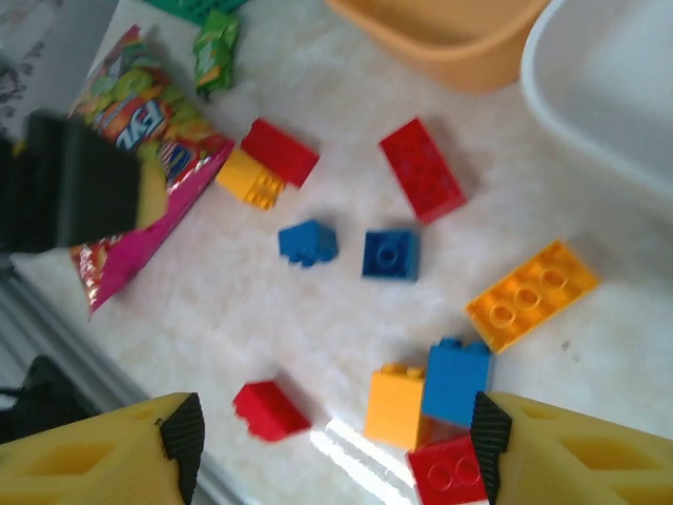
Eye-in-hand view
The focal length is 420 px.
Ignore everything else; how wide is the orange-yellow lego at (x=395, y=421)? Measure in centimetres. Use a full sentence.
The physical width of the orange-yellow lego at (x=395, y=421) comes out to 3.1 centimetres.
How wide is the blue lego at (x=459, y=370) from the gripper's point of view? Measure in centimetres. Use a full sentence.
The blue lego at (x=459, y=370) measures 3.3 centimetres across.
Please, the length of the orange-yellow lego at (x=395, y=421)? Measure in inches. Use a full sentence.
Based on the photo, the length of the orange-yellow lego at (x=395, y=421) is estimated at 1.7 inches.
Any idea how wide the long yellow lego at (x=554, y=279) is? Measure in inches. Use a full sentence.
The long yellow lego at (x=554, y=279) has a width of 1.2 inches.
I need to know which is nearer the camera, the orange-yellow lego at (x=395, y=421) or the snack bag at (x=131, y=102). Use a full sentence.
Comparing the orange-yellow lego at (x=395, y=421) and the snack bag at (x=131, y=102), the smaller distance from the camera belongs to the orange-yellow lego.
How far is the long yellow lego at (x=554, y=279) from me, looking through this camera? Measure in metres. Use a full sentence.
Relative to the camera, the long yellow lego at (x=554, y=279) sits at a depth of 0.219 metres.
